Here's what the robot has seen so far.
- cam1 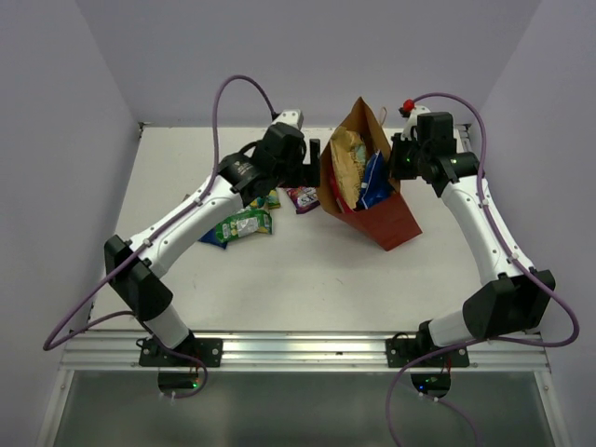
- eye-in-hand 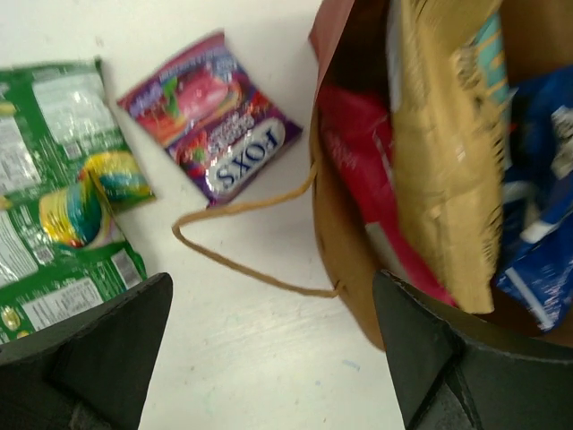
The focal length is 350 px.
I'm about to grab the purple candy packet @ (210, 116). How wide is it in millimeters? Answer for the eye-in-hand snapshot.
142
